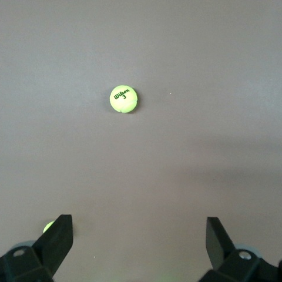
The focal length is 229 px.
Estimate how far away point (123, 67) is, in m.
0.596
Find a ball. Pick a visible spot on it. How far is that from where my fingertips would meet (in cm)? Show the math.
Where the fingertips would meet: at (139, 229), depth ~ 16.4 cm
Ball: at (124, 99), depth ~ 54.6 cm
Forward = object depth - fingertip depth = 54.6 - 16.4 = 38.2 cm
Right of the fingertips ~ -6.1 cm
Down from the fingertips ~ -16.9 cm
Straight-line distance = sqrt(forward**2 + right**2 + down**2) = sqrt(38.2**2 + (-6.1)**2 + (-16.9)**2) = 42.2 cm
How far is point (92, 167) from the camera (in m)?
0.636
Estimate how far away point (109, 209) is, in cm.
65.4
